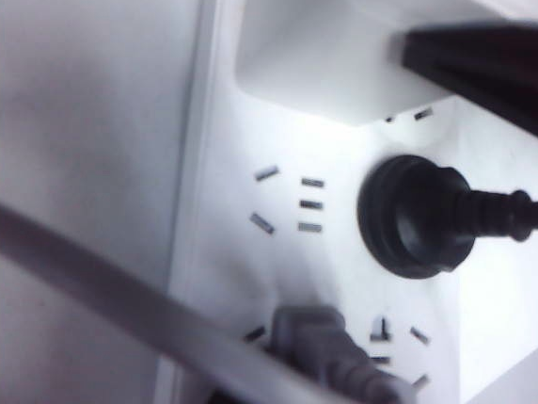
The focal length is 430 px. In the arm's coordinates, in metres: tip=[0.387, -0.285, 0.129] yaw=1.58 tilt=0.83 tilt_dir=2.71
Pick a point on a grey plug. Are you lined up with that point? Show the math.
Grey plug: pixel (319, 348)
Where the gripper would land if lowered straight down: (242, 343)
Offset right in the image: about 0.013 m
Offset up in the image: about 0.001 m
Image right, in the arm's axes = (cos(yaw), sin(yaw)) = (cos(1.58), sin(1.58)) = (-0.009, 1.000)
Image up, in the arm's axes = (-sin(yaw), cos(yaw)) = (-1.000, -0.009)
Move = offset right * image right + offset up * image up = 0.013 * (-0.009, 1.000) + 0.001 * (-1.000, -0.009) = (-0.001, 0.013) m
Target = tip + move = (0.387, -0.285) + (-0.001, 0.013) = (0.386, -0.272) m
Length of the move = sqrt((-0.001)^2 + 0.013^2) = 0.013 m
Lined up (within 0.02 m)? 0.013 < 0.02, so yes
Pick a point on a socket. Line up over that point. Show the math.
Socket: pixel (310, 205)
Where the gripper would land if lowered straight down: (242, 343)
Offset right in the image: about 0.016 m
Offset up in the image: about 0.035 m
Image right, in the arm's axes = (cos(yaw), sin(yaw)) = (cos(1.58), sin(1.58)) = (-0.009, 1.000)
Image up, in the arm's axes = (-sin(yaw), cos(yaw)) = (-1.000, -0.009)
Move = offset right * image right + offset up * image up = 0.016 * (-0.009, 1.000) + 0.035 * (-1.000, -0.009) = (-0.035, 0.016) m
Target = tip + move = (0.387, -0.285) + (-0.035, 0.016) = (0.352, -0.269) m
Length of the move = sqrt((-0.035)^2 + 0.016^2) = 0.038 m
Lined up before the move (within 0.02 m)? 0.038 >= 0.02, so no
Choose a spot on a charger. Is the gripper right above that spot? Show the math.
Charger: pixel (319, 46)
Where the gripper would land if lowered straight down: (242, 343)
Offset right in the image: about 0.000 m
Offset up in the image: about 0.060 m
Image right, in the arm's axes = (cos(yaw), sin(yaw)) = (cos(1.58), sin(1.58)) = (-0.009, 1.000)
Image up, in the arm's axes = (-sin(yaw), cos(yaw)) = (-1.000, -0.009)
Move = offset right * image right + offset up * image up = 0.000 * (-0.009, 1.000) + 0.060 * (-1.000, -0.009) = (-0.060, -0.001) m
Target = tip + move = (0.387, -0.285) + (-0.060, -0.001) = (0.327, -0.286) m
Length of the move = sqrt((-0.060)^2 + (-0.001)^2) = 0.060 m
Lined up (within 0.02 m)? 0.060 >= 0.02, so no
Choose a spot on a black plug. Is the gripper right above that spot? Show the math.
Black plug: pixel (418, 218)
Where the gripper would land if lowered straight down: (242, 343)
Offset right in the image: about 0.043 m
Offset up in the image: about 0.032 m
Image right, in the arm's axes = (cos(yaw), sin(yaw)) = (cos(1.58), sin(1.58)) = (-0.009, 1.000)
Image up, in the arm's axes = (-sin(yaw), cos(yaw)) = (-1.000, -0.009)
Move = offset right * image right + offset up * image up = 0.043 * (-0.009, 1.000) + 0.032 * (-1.000, -0.009) = (-0.032, 0.043) m
Target = tip + move = (0.387, -0.285) + (-0.032, 0.043) = (0.355, -0.242) m
Length of the move = sqrt((-0.032)^2 + 0.043^2) = 0.054 m
Lined up (within 0.02 m)? 0.054 >= 0.02, so no
